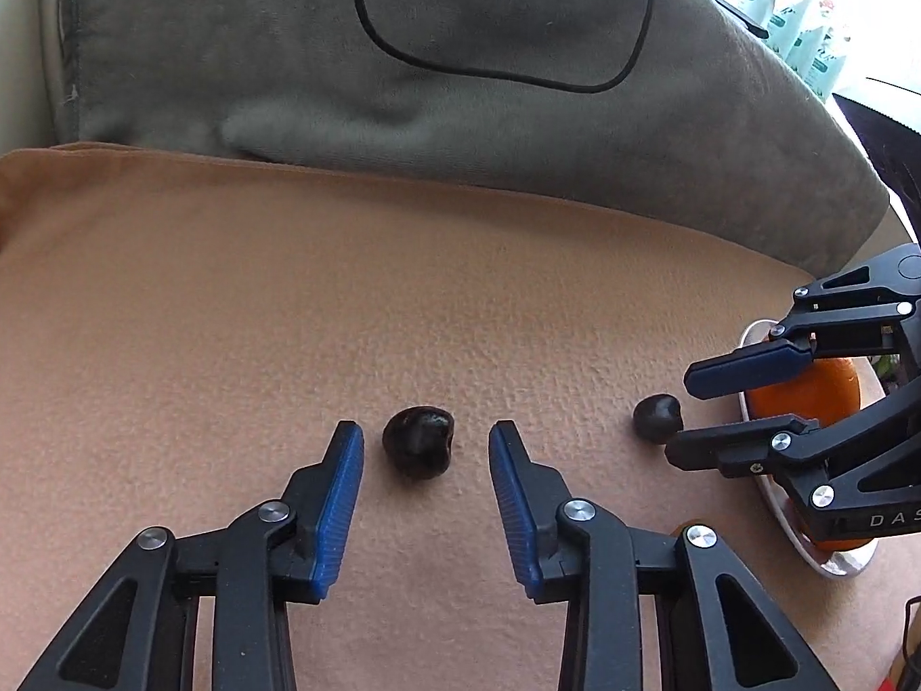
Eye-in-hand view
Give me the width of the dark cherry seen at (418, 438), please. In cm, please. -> 2.3 centimetres or so.
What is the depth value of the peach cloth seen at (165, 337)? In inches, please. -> Somewhere near 5.7 inches.
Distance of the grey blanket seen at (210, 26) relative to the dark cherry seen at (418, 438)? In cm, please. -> Around 22.6 centimetres.
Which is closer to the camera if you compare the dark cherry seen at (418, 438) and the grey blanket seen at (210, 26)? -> The dark cherry is in front.
